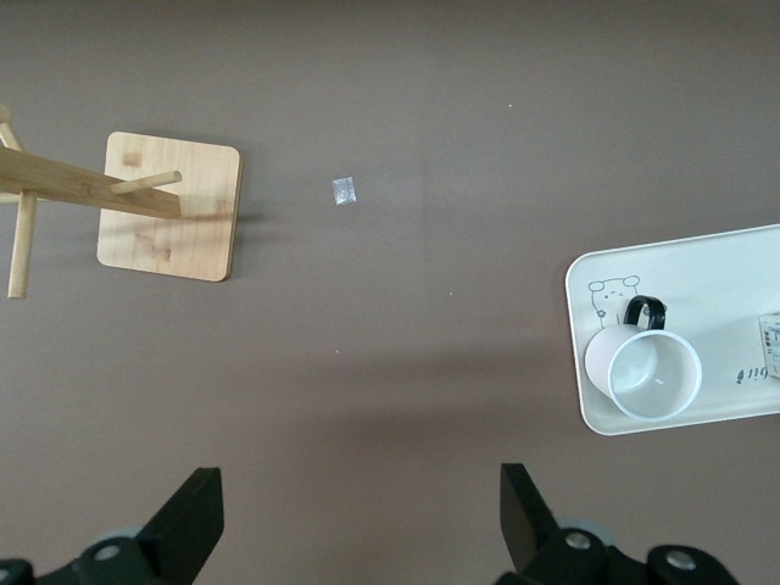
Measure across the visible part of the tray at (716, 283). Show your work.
True span ≈ 21.8 cm
Edge pixels: (669, 242), (694, 423)
Span in pixels = sqrt((694 - 669)^2 + (423 - 242)^2) = 183 px
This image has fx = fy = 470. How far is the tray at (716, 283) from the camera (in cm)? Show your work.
Depth = focal length * true span / span in pixels = 470 * 21.8 / 183 = 56.0 cm
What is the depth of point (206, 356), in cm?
57.6
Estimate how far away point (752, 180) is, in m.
0.539
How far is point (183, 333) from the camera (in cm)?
57.5
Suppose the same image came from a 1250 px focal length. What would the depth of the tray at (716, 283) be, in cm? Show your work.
Depth = focal length * true span / span in pixels = 1250 * 21.8 / 183 = 148.9 cm
